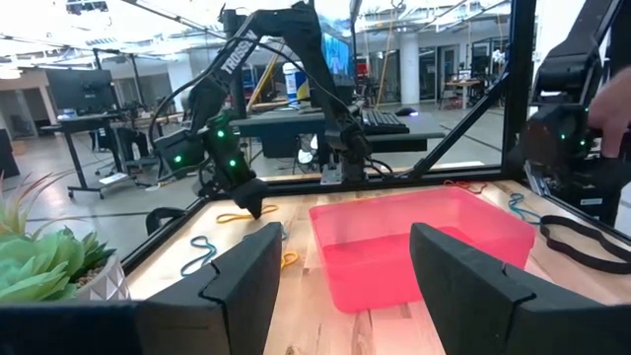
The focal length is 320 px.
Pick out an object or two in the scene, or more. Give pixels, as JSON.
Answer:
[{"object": "bin", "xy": [380, 260]}]

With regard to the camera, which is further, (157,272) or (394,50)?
(394,50)

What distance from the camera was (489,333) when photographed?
0.07 meters

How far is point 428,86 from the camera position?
130.39 inches

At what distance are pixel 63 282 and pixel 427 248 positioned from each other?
297mm

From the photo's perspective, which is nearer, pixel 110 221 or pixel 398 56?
pixel 110 221

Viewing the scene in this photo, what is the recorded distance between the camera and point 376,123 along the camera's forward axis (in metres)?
0.77

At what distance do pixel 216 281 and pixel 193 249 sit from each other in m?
0.39

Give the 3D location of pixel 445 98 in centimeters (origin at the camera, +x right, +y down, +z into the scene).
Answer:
(133.8, -86.8, 335.1)

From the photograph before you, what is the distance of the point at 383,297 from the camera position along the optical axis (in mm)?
314

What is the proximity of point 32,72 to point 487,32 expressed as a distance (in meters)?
4.84

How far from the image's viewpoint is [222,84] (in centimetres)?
53.9

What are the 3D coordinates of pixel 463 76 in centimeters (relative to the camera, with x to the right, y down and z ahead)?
(151.9, -108.6, 330.9)

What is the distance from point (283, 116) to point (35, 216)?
2725 mm

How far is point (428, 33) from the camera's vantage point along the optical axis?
3.18m

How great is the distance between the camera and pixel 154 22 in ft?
10.35

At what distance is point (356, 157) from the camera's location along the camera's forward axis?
0.65m

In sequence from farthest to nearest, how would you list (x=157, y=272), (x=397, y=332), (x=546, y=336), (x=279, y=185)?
(x=279, y=185) > (x=157, y=272) > (x=397, y=332) > (x=546, y=336)
